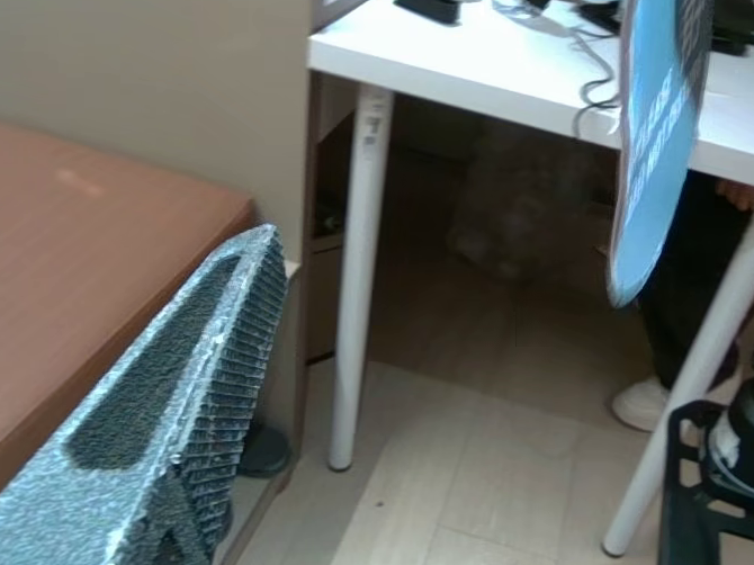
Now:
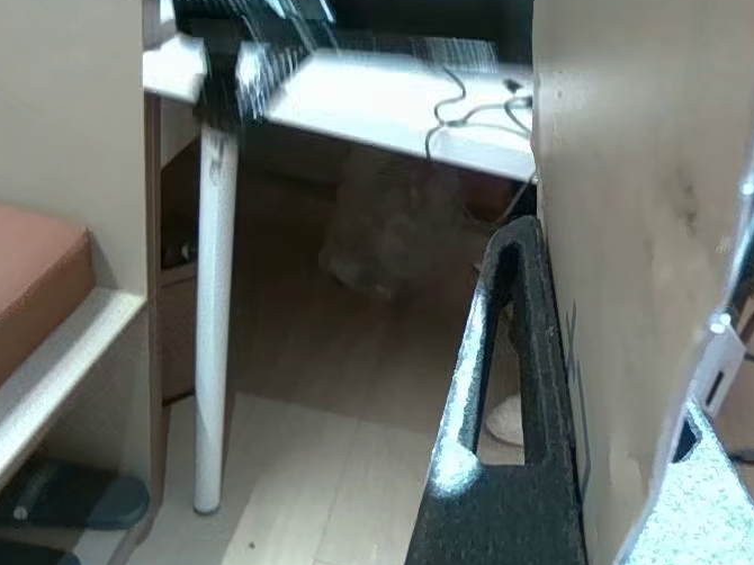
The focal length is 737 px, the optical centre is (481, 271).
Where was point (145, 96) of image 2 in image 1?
[310, 72]
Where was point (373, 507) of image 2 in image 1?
[494, 478]
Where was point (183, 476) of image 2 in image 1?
[320, 433]
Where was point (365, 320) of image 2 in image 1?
[490, 296]
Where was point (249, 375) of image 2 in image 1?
[378, 343]
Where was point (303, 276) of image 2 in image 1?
[432, 251]
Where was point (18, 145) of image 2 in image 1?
[196, 119]
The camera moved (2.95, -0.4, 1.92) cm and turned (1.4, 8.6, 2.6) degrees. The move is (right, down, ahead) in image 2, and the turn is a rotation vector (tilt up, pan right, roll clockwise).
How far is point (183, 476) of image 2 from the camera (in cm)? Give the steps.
In image 1: (320, 433)
Lens distortion: small
With the camera's turn undone = (320, 433) rotated by (-1.4, -8.6, -2.6) degrees = (206, 470)
Parallax in x = 206 - 183 = 23 px
Pixels from centre = 206 - 481 = -275 px
Depth = (focal length * move right - pixels from centre * move ahead) / parallax = (737 * 2.95 - (-275) * 1.92) / 23 = (2174.15 - (-528)) / 23 = 2702.15 / 23 = 117.5 cm
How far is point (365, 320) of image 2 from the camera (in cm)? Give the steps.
In image 1: (490, 296)
Lens distortion: small
With the camera's turn undone = (490, 296) rotated by (-1.4, -8.6, -2.6) degrees = (380, 316)
Parallax in x = 380 - 365 = 15 px
Pixels from centre = 380 - 481 = -101 px
Depth = (focal length * move right - pixels from centre * move ahead) / parallax = (737 * 2.95 - (-101) * 1.92) / 15 = (2174.15 - (-193.92)) / 15 = 2368.07 / 15 = 157.9 cm
